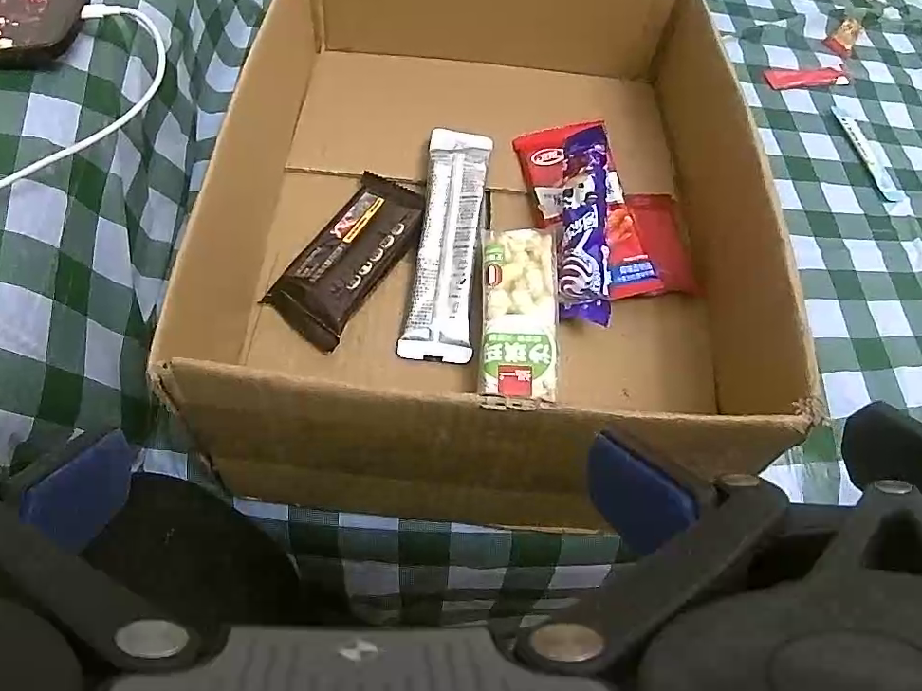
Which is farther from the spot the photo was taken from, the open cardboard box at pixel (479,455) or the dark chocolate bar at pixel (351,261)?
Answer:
dark chocolate bar
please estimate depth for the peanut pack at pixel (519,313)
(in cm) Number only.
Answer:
35.7
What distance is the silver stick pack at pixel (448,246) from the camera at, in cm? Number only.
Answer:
39.8
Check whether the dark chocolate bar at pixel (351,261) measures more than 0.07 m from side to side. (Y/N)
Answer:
N
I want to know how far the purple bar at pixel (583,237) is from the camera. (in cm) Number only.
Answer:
37.1
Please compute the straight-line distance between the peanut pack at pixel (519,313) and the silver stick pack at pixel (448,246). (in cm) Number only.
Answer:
6.3
